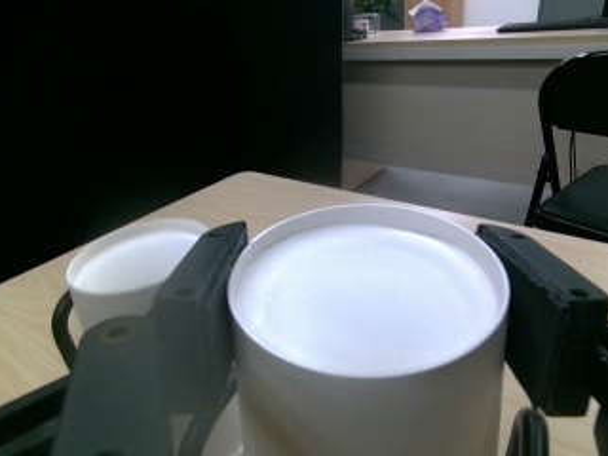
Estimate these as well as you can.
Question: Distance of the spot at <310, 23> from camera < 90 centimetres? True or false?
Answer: False

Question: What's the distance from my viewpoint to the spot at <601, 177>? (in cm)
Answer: 101.2 centimetres

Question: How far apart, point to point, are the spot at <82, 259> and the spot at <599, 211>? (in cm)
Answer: 100.9 centimetres

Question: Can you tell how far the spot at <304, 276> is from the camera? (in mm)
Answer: 89 millimetres

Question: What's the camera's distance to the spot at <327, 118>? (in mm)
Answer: 1419 millimetres

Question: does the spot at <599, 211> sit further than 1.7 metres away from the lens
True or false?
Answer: False

